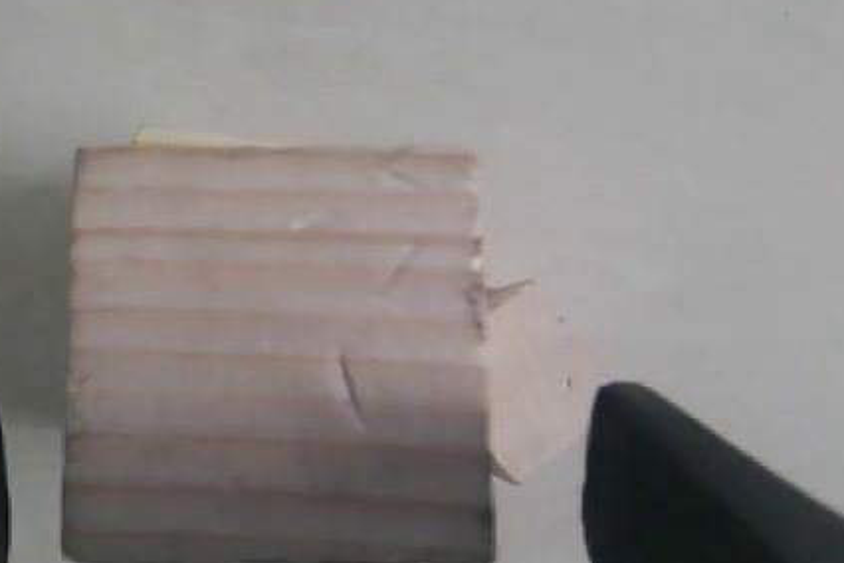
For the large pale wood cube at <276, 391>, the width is 4.4 cm.
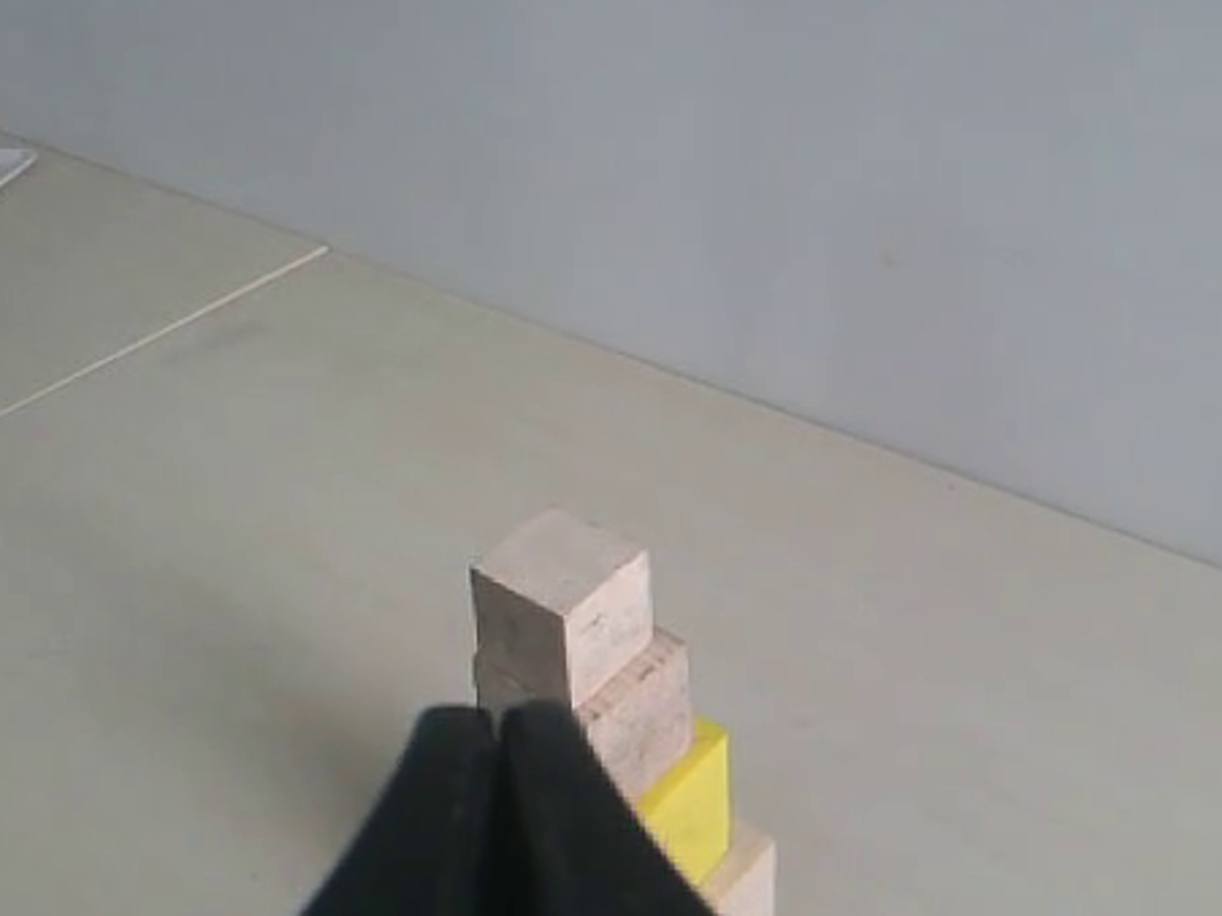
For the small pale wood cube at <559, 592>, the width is 6.2 cm.
